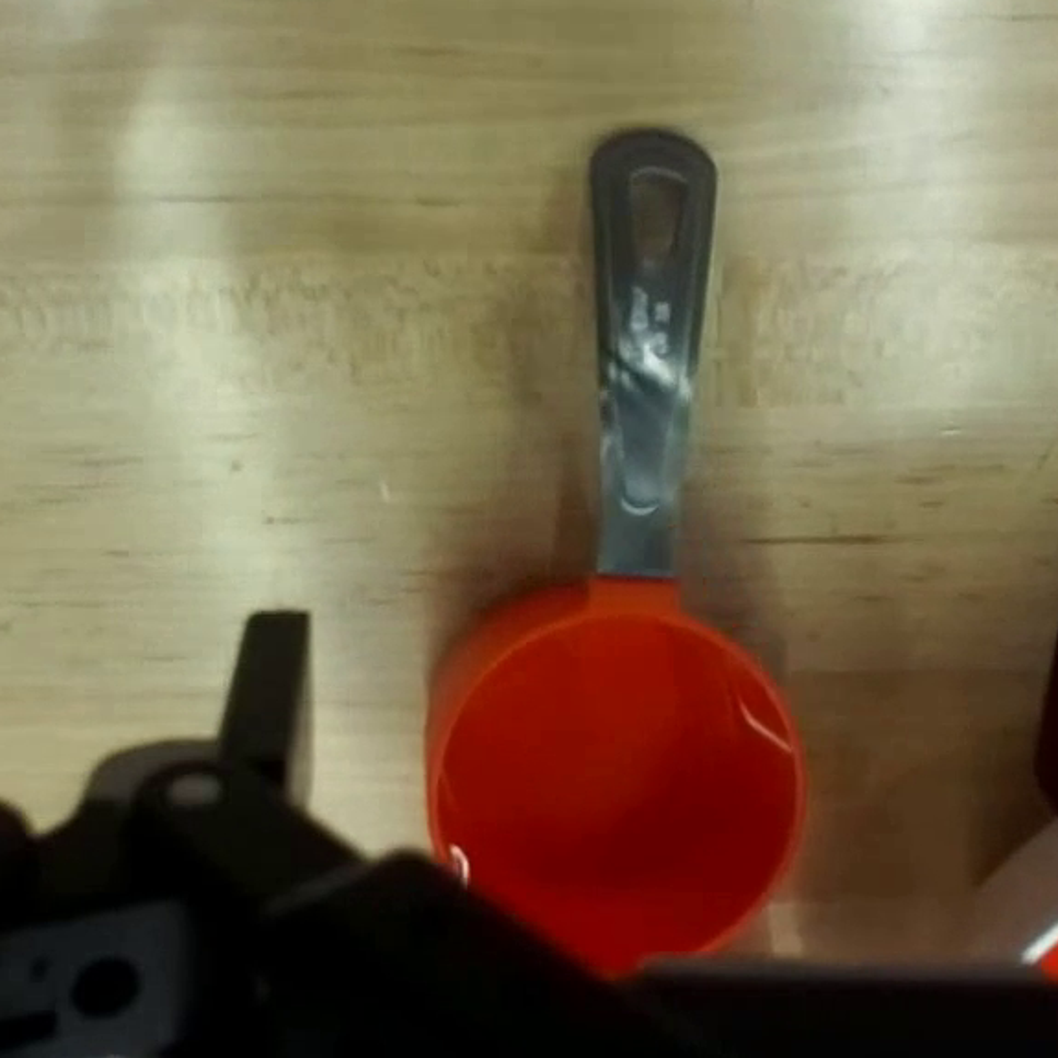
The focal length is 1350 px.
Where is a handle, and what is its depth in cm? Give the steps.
Location: (654, 172)
Endpoints: (653, 131), (653, 576)
Apparent size = 576 - 131 = 445 px
Physical size ≈ 7.1 cm
Depth = focal length × physical size / apparent size = 1350 × 7.1 / 445 = 21.5 cm
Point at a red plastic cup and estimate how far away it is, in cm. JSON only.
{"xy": [613, 738], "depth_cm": 23.0}
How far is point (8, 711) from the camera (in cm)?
25.0
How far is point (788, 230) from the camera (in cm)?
22.3
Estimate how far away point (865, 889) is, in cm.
27.1
